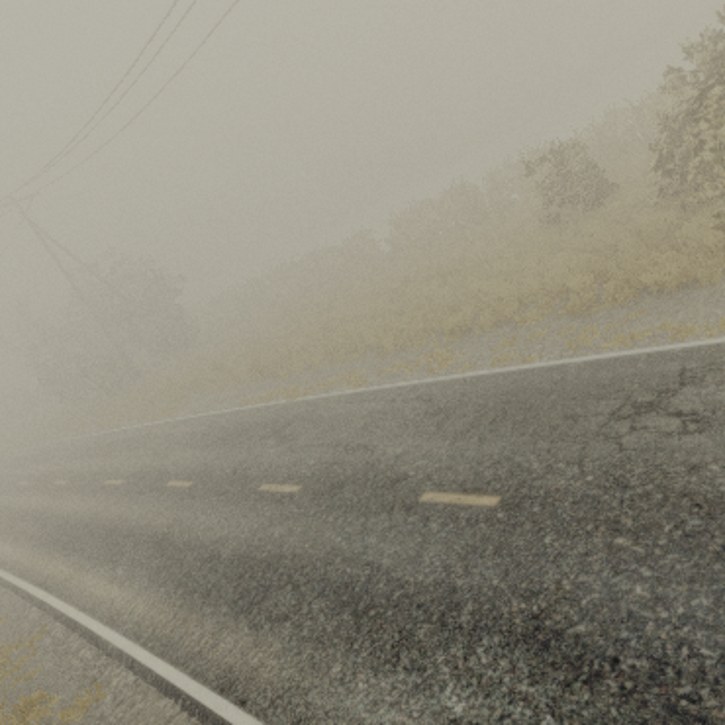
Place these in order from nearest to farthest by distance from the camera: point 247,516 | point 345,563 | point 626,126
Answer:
point 345,563
point 247,516
point 626,126

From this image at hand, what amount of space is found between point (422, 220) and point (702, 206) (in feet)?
53.7

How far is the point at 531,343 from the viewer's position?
12509 mm

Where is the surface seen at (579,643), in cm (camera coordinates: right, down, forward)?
(195, 254, 524)

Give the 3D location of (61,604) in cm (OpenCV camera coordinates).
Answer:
(-622, 516, 1392)

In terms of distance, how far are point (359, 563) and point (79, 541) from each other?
11236 millimetres

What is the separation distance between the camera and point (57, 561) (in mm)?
16624

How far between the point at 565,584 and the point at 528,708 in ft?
4.35

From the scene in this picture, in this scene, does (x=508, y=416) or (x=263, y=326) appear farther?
(x=263, y=326)

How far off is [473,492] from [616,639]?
3.44 metres

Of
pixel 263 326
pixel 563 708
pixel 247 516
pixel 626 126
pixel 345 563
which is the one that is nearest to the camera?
pixel 563 708

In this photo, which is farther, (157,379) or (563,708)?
(157,379)

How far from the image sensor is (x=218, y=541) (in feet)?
38.9

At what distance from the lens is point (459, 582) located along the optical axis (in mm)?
6910

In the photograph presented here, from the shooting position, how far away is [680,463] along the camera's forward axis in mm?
6476

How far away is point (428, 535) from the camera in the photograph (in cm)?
809

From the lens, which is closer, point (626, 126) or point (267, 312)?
point (626, 126)

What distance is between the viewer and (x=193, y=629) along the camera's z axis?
966 cm

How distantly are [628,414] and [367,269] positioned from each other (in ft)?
79.4
